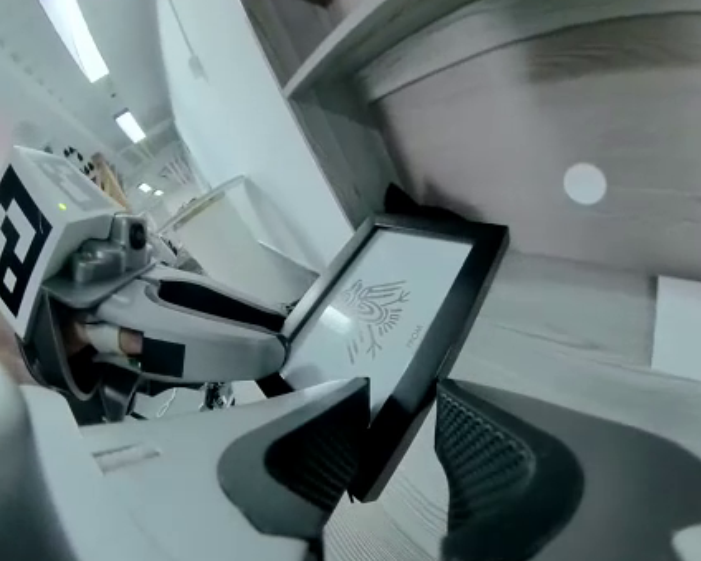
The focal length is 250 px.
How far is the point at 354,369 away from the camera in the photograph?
125mm

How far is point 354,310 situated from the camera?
5.55 inches

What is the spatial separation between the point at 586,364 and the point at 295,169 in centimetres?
87.5

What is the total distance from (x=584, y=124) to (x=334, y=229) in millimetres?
774

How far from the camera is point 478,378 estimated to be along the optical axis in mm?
226

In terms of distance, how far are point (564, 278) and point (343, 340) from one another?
291 mm

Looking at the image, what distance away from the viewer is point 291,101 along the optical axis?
307 mm

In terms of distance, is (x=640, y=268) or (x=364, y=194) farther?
(x=364, y=194)

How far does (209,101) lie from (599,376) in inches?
67.51

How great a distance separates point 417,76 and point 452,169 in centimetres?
13.8

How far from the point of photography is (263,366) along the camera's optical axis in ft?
0.430

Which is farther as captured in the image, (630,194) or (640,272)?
(640,272)

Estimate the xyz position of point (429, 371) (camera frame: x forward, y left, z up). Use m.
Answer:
(0.106, -0.034, -0.042)

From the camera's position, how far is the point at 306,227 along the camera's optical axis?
110.4cm

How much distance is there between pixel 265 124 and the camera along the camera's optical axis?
747mm

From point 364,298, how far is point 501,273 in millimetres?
264

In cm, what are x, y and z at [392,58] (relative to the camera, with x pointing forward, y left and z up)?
(25.4, -4.1, 28.8)

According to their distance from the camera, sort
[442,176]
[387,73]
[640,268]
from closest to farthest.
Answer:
[640,268] < [387,73] < [442,176]

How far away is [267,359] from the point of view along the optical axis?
0.132m

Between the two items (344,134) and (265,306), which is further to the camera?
(344,134)

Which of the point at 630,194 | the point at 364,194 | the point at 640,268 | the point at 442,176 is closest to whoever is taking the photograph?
the point at 630,194

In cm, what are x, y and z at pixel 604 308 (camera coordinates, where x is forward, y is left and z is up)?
(18.4, -26.9, -3.7)

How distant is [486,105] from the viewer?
217 mm
